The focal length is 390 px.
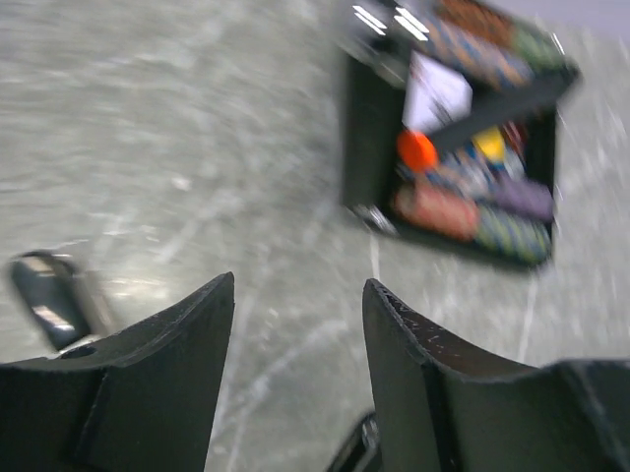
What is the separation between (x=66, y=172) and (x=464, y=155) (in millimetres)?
356

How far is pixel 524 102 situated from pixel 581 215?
0.18 meters

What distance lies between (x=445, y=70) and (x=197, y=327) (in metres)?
0.40

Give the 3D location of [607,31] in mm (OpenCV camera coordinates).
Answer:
(420, -296, 546)

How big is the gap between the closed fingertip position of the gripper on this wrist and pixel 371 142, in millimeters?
103

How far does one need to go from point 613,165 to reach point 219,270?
529 mm

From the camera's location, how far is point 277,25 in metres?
0.39

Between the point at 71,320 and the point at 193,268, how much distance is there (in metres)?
0.10

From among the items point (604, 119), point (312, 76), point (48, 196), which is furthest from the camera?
point (604, 119)

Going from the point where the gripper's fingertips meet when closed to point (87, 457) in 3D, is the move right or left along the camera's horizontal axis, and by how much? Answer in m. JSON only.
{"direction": "left", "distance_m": 0.030}

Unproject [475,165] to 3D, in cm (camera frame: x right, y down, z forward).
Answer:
(16.3, -7.3, 38.5)

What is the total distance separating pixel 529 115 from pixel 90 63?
417 mm

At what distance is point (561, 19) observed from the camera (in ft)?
1.70

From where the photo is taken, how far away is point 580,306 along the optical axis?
442 millimetres

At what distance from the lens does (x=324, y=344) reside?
13.37 inches

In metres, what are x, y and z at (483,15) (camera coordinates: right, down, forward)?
(0.186, -0.245, 0.417)

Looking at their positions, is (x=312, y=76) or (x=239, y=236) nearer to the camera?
(x=239, y=236)

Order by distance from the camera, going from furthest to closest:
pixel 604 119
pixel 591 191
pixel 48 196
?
pixel 604 119
pixel 591 191
pixel 48 196

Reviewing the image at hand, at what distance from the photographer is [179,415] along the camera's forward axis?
9.1cm

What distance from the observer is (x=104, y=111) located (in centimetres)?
31.9

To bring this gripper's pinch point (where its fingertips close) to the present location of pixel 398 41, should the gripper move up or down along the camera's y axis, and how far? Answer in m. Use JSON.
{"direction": "up", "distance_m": 0.092}

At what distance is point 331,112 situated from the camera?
1.268 ft

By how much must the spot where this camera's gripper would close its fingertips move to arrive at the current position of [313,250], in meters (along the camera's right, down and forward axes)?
(0.006, -0.007, 0.204)

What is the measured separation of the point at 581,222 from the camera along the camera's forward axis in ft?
1.54

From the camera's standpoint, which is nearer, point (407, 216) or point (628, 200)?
point (407, 216)

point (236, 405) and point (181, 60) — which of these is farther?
point (181, 60)

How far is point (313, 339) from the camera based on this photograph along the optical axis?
0.34 meters
